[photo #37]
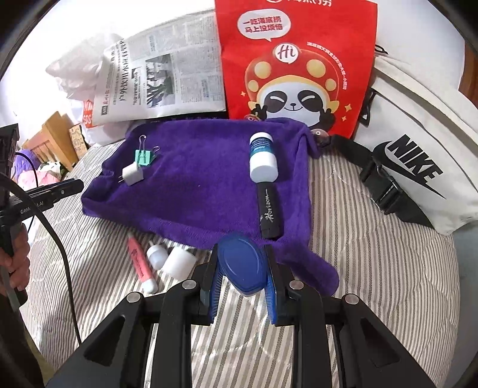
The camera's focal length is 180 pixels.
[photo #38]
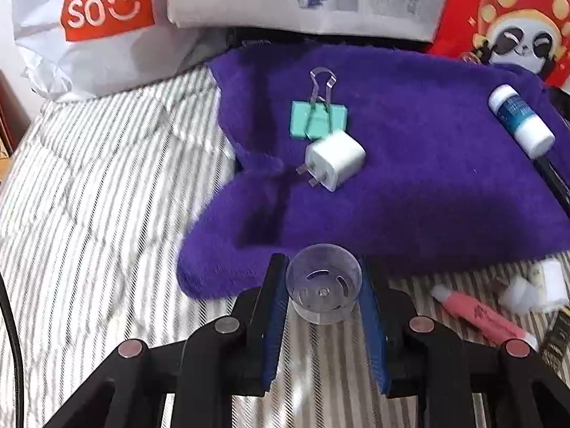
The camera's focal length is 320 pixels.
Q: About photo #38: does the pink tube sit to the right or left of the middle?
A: right
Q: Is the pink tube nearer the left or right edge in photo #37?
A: left
